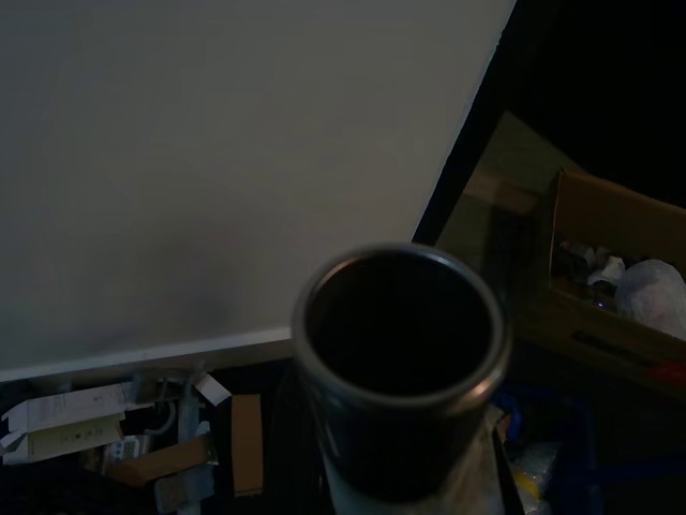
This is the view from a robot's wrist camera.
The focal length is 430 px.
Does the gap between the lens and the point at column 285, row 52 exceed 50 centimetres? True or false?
false

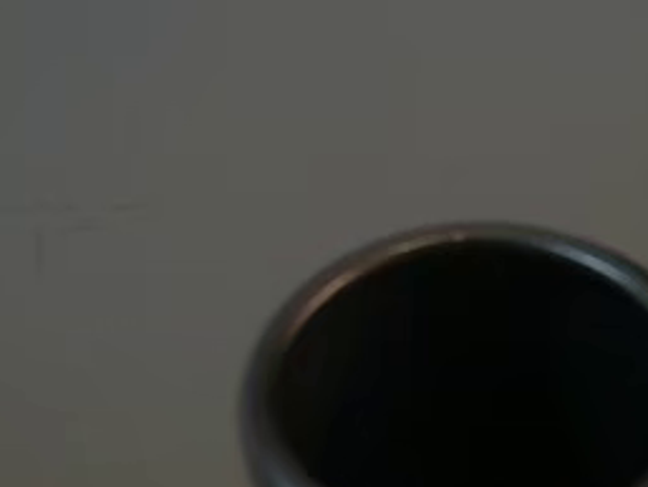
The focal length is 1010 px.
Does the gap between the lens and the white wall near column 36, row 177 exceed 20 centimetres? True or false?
true

